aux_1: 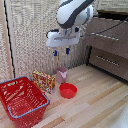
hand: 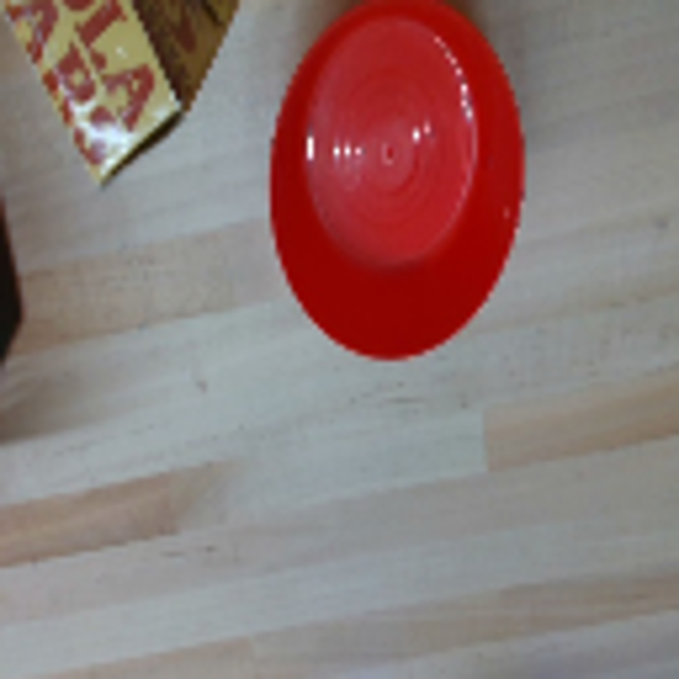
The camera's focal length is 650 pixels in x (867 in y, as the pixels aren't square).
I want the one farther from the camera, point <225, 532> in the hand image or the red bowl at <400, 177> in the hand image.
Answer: point <225, 532> in the hand image
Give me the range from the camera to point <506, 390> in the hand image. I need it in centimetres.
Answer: 37.9cm
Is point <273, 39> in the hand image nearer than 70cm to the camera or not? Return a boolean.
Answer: true
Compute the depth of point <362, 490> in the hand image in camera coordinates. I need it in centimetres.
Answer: 40.2cm
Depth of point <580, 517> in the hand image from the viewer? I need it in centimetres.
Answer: 40.9cm
